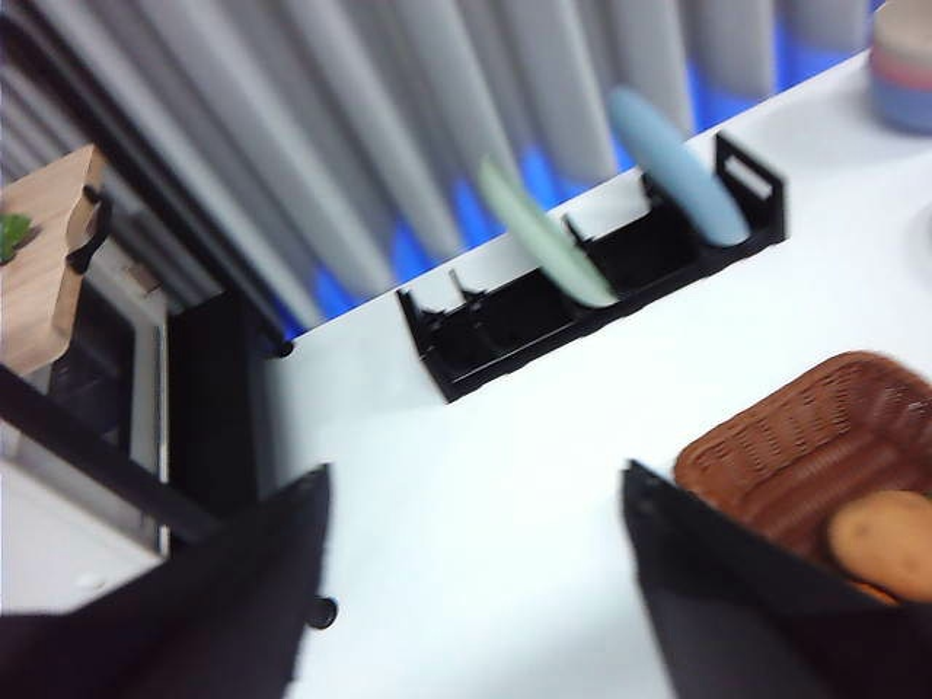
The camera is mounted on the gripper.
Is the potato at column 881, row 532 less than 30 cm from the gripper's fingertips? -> no
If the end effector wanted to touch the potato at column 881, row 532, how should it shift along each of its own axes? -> right: 26.4 cm, down: 19.1 cm and forward: 25.0 cm
